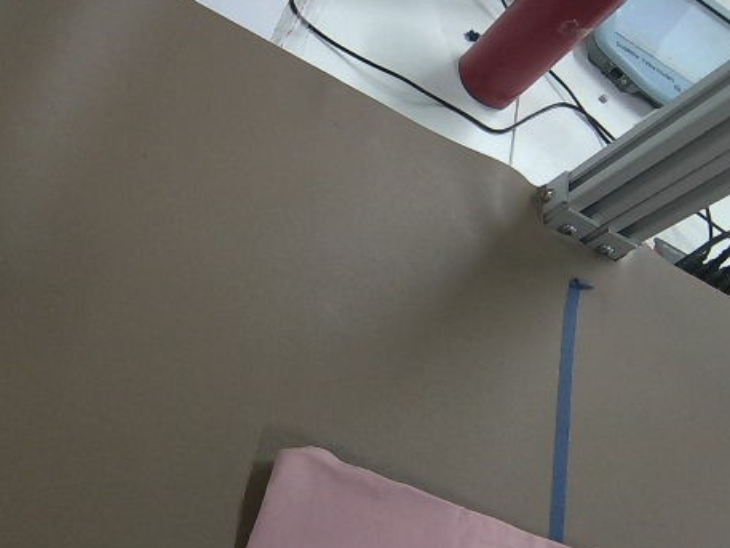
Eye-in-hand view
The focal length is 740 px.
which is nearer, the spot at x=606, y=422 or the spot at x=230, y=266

the spot at x=230, y=266

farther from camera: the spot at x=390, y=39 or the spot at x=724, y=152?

the spot at x=390, y=39

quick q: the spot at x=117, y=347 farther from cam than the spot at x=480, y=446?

no

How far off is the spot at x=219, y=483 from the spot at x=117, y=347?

7.6 cm

